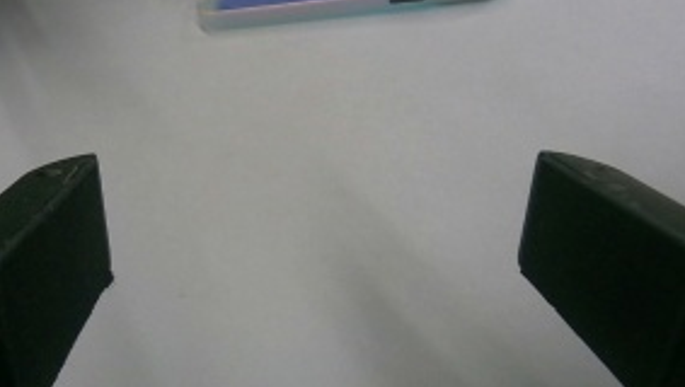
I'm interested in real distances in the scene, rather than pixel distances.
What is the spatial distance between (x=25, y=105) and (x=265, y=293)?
0.174 meters

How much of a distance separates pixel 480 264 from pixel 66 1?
281 mm

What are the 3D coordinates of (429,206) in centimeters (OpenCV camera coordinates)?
(2.9, 0.5, 18.4)

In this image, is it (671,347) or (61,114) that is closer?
(671,347)

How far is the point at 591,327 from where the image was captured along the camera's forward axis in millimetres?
83

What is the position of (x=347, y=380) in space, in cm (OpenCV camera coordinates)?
(0.1, 5.5, 15.6)

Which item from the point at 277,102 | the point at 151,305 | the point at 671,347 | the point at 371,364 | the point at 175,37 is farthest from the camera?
the point at 175,37

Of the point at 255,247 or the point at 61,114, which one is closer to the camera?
the point at 255,247

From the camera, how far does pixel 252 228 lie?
0.624ft

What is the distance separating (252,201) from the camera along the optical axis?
0.197 metres

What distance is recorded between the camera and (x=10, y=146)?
236 millimetres

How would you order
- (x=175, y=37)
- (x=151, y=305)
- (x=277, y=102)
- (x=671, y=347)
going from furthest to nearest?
(x=175, y=37) > (x=277, y=102) > (x=151, y=305) > (x=671, y=347)

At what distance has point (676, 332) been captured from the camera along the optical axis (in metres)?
0.070

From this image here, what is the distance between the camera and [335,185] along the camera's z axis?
0.195 meters

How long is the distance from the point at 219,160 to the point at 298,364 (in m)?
0.090

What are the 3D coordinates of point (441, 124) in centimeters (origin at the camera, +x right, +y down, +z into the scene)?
(3.6, -2.6, 20.3)

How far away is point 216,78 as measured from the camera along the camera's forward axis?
0.238 m

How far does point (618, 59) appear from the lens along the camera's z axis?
20.7 cm

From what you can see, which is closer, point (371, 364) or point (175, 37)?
point (371, 364)

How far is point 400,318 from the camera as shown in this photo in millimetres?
164

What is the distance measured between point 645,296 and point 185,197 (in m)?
0.165

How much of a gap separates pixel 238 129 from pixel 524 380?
139mm

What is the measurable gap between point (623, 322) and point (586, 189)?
0.019 meters
